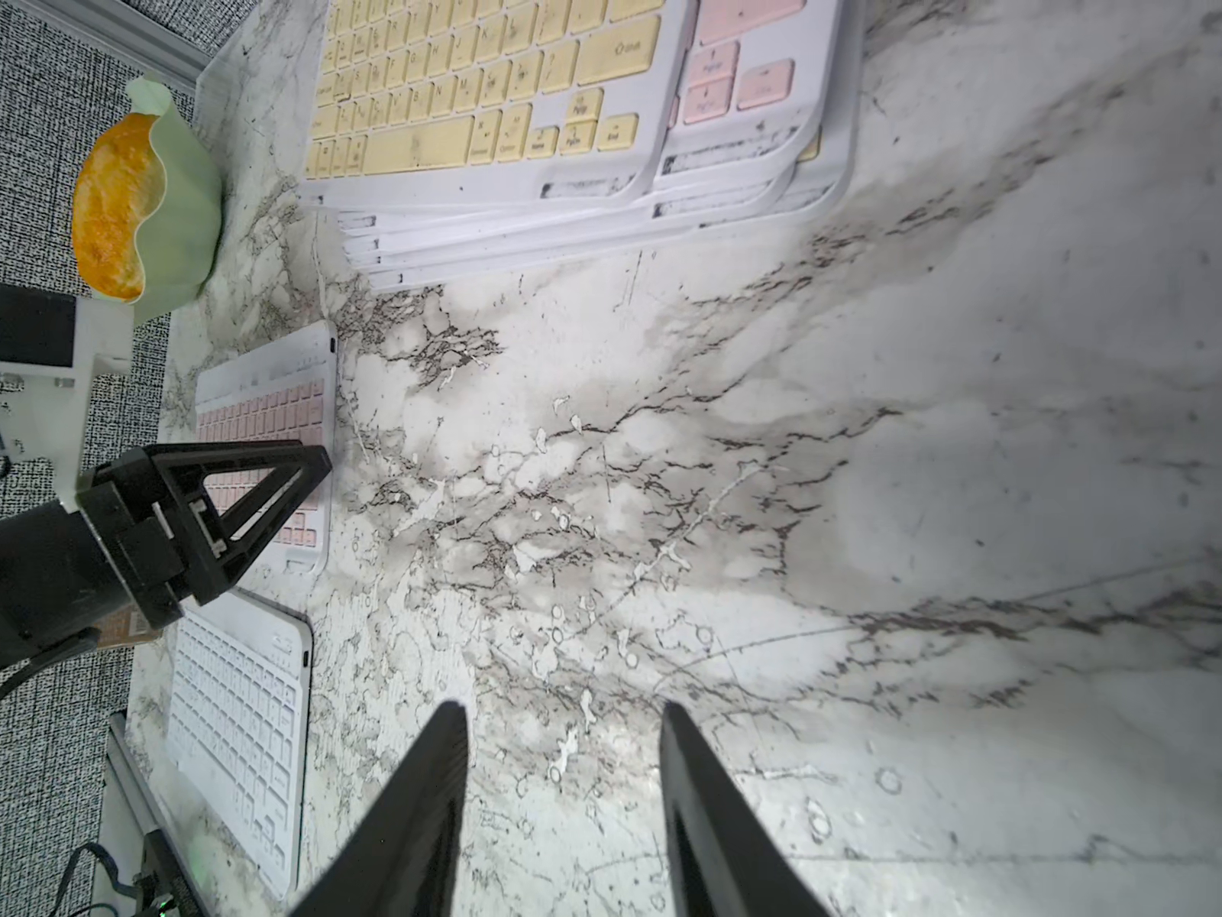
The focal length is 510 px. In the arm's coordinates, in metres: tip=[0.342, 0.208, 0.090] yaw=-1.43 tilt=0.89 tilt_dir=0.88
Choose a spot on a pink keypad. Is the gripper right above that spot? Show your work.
Pink keypad: pixel (292, 415)
Going straight down, the gripper lands at: (730, 660)
Error right in the picture ≈ -0.311 m
Error up in the picture ≈ 0.109 m
Picture right, in the arm's axes = (cos(yaw), sin(yaw)) = (cos(-1.43), sin(-1.43)) = (0.140, -0.990)
Picture up, in the arm's axes = (-sin(yaw), cos(yaw)) = (0.990, 0.140)
Move = error right · picture right + error up · picture up = -0.311 · (0.140, -0.990) + 0.109 · (0.990, 0.140) = (0.064, 0.323) m
Goal = tip + move = (0.342, 0.208) + (0.064, 0.323) = (0.406, 0.531) m
Distance to move = √(0.064² + 0.323²) = 0.329 m
Lined up (within 0.02 m)? 0.329 ≥ 0.02, so no
